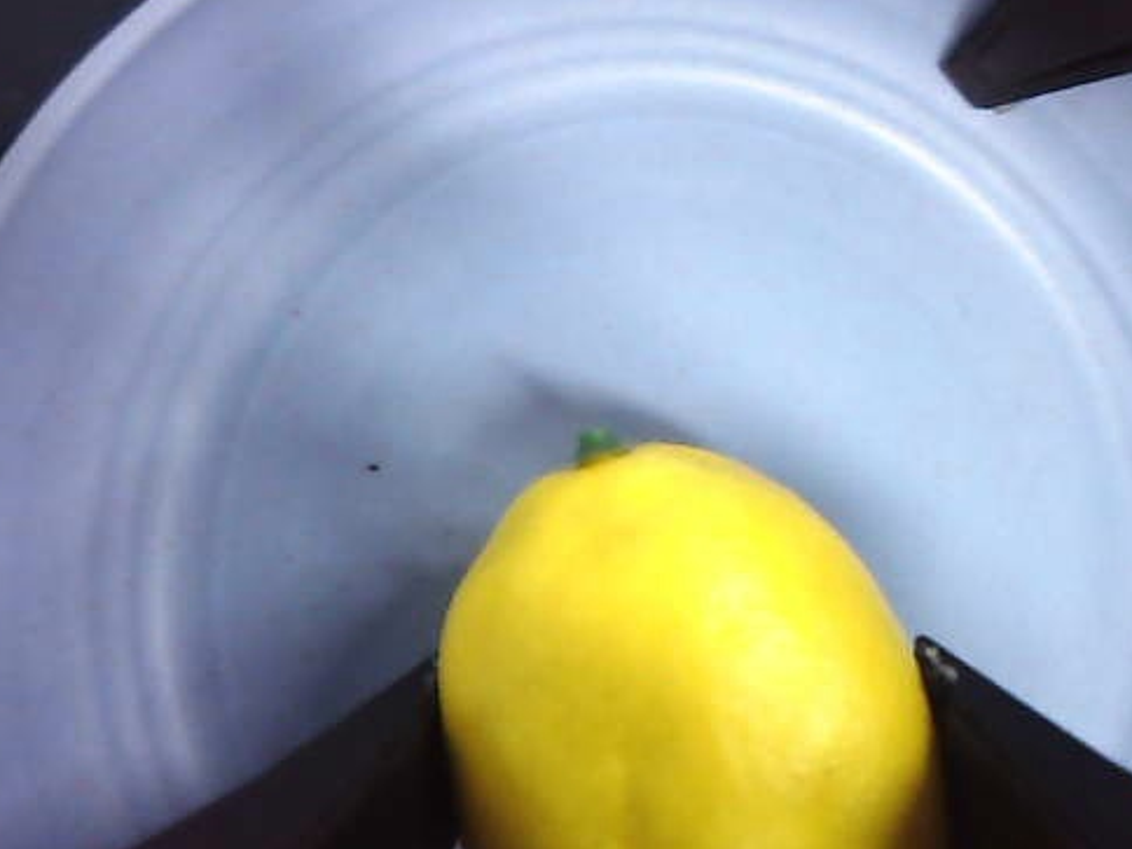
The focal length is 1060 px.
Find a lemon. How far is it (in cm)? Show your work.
Pixel: (686, 707)
Opposite edges: (445, 730), (929, 730)
Span in the image = 929 − 445 = 484 px
Real span ≈ 5.0 cm
Depth = focal length × real span / span in the image = 1060 × 5.0 / 484 = 11.0 cm
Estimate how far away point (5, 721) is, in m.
0.133
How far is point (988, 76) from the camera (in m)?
0.164
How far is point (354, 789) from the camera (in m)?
0.093
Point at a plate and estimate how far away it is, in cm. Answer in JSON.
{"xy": [443, 185], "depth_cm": 16.8}
